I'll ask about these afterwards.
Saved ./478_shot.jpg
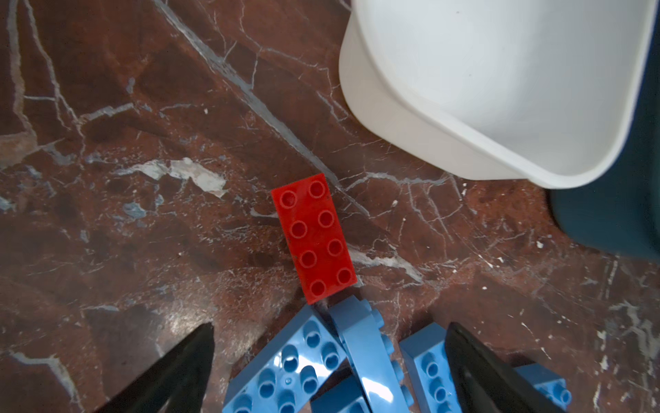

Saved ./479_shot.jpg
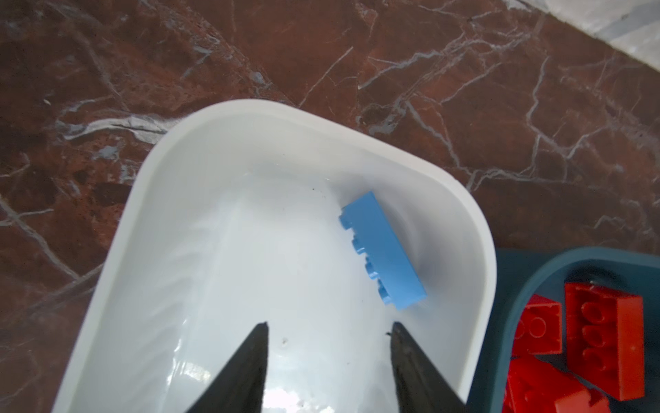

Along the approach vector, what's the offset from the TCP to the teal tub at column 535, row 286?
19 millimetres.

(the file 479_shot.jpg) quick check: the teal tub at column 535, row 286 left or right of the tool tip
Right.

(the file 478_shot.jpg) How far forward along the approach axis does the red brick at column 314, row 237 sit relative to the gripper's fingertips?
49 millimetres.

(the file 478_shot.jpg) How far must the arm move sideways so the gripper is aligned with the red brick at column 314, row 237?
Left 7 millimetres.

